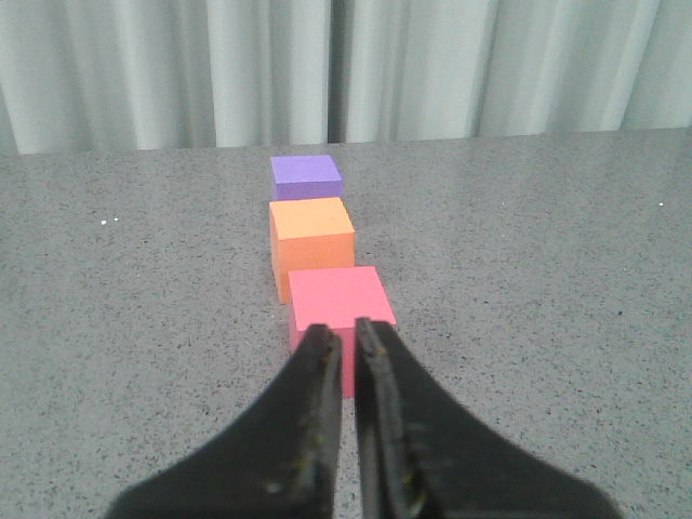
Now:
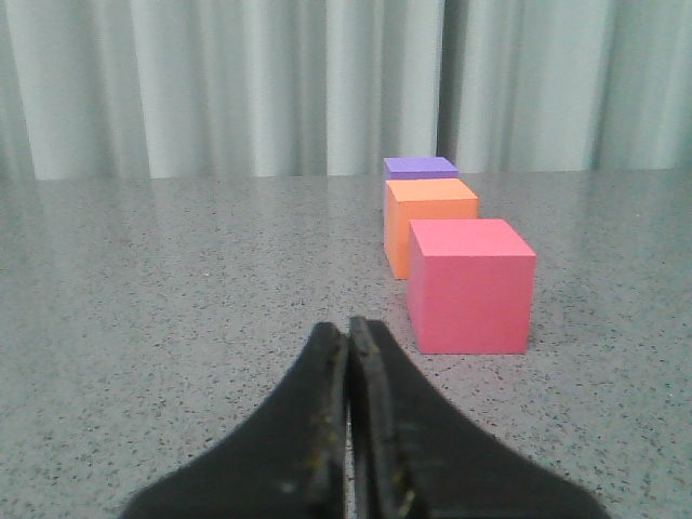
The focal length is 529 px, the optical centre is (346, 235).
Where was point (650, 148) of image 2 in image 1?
[525, 115]
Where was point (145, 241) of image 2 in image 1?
[19, 260]
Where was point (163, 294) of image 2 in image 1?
[45, 341]
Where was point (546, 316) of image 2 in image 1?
[410, 343]
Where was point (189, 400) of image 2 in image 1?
[80, 484]
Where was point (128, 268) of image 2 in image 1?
[3, 303]
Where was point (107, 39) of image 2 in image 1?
out of view
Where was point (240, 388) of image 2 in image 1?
[129, 464]
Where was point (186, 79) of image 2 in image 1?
[47, 44]
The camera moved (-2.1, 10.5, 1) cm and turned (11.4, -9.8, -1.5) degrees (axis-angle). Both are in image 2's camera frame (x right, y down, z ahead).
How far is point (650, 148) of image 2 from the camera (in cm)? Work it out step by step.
Match in image 1: (525, 115)
Lens distortion: small
Without the rotation = (525, 115) rotated by (-11.4, 9.8, 1.5) degrees = (629, 224)
Shift in y = 224 − 148 = 76 px
Pixels from centre = 224 − 235 = -11 px
Depth = (focal length × move down − pixels from centre × move ahead) ÷ shift = (529 × 10.5 − (-11) × 1) ÷ 76 = (5554.5 − (-11)) ÷ 76 = 5565.5 ÷ 76 = 73.2 cm
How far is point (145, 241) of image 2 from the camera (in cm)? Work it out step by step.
Match in image 1: (19, 260)
Lens distortion: small
Without the rotation = (19, 260) rotated by (-11.4, 9.8, 1.5) degrees = (125, 354)
Shift in y = 354 − 241 = 113 px
Pixels from centre = 354 − 235 = 119 px
Depth = (focal length × move down − pixels from centre × move ahead) ÷ shift = (529 × 10.5 − 119 × 1) ÷ 113 = (5554.5 − 119) ÷ 113 = 5435.5 ÷ 113 = 48.1 cm
